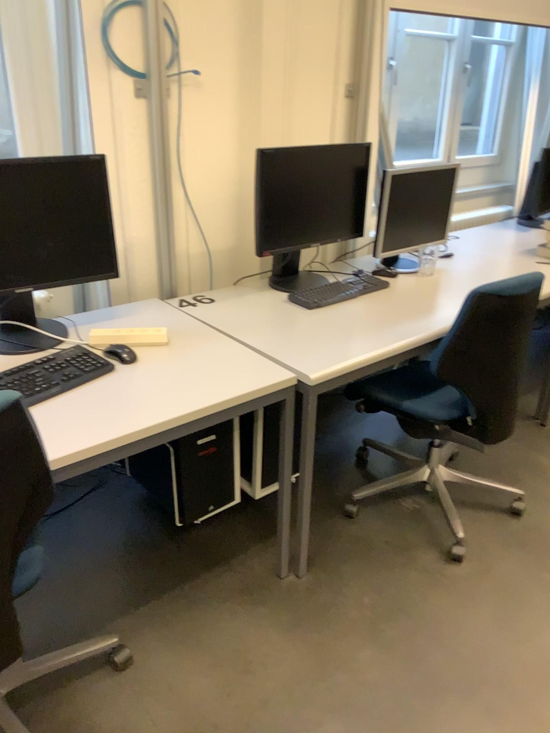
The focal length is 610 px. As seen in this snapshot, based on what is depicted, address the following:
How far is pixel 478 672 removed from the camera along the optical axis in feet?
5.44

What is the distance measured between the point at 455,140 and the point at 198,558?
3184mm

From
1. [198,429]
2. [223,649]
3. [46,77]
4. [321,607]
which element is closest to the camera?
[198,429]

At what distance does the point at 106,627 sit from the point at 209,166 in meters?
1.61

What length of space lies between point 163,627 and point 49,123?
1.95 m

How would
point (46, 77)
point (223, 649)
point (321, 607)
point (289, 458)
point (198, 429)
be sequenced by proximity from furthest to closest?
point (46, 77) > point (289, 458) > point (321, 607) > point (223, 649) > point (198, 429)

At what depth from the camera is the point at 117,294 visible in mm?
2340

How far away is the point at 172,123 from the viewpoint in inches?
83.1

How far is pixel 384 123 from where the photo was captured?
9.02ft

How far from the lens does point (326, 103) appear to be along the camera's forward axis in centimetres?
254

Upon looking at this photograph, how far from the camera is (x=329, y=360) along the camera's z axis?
177 centimetres

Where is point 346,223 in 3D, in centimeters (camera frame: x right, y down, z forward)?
(29, -53, 239)

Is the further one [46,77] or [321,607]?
[46,77]

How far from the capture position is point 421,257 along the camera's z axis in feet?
9.09

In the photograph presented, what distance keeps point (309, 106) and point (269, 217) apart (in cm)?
65

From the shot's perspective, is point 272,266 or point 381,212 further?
point 381,212

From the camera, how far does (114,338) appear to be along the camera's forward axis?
6.06 feet

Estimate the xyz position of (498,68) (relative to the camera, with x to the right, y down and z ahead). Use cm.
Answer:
(149, -192, 402)

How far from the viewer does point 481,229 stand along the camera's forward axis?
11.6 feet

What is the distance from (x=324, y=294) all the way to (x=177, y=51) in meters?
0.97

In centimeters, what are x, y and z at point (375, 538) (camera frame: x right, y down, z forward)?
(36, 64, 214)

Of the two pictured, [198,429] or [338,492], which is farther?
[338,492]

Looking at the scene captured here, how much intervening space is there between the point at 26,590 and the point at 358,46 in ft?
7.68
